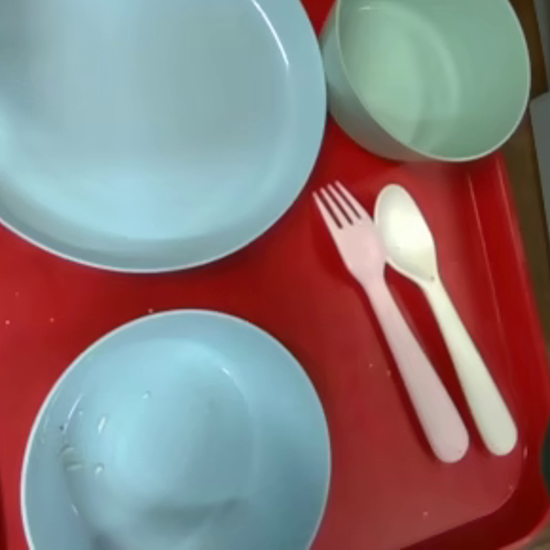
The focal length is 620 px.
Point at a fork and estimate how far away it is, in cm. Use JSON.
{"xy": [348, 219], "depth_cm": 32.1}
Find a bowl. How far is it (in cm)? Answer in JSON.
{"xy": [423, 44], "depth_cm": 36.3}
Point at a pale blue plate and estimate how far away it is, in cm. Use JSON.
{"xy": [124, 74], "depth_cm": 29.7}
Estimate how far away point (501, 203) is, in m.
0.35
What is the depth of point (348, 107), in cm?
30.5
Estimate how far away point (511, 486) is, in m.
0.34
